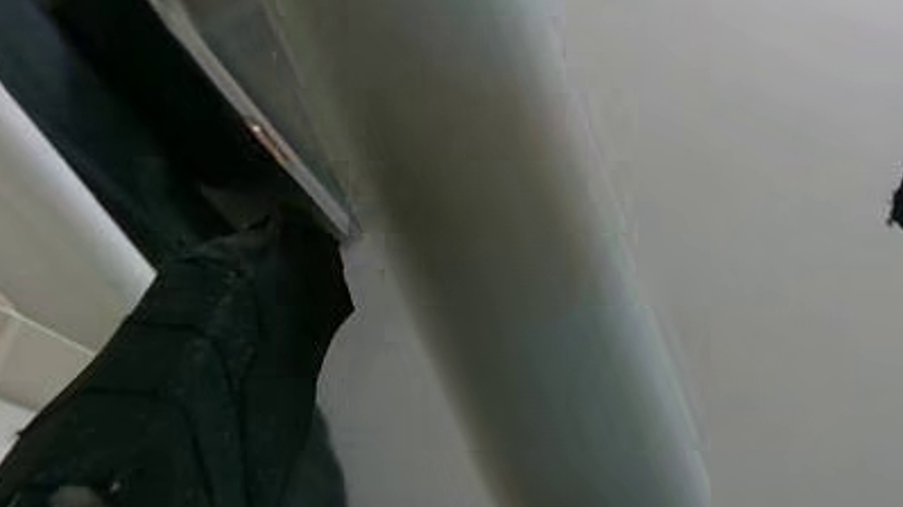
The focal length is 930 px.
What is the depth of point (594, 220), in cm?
10.4
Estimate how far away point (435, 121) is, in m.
0.092
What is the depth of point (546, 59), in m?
0.098
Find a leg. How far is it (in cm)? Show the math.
Location: (408, 100)
Edge pixels: (351, 158), (556, 75)
Size in pixels = sqrt((556 - 351)^2 + (158 - 75)^2) = 221 px
Real size ≈ 2.3 cm
Depth = focal length * real size / size in pixels = 930 * 2.3 / 221 = 9.7 cm
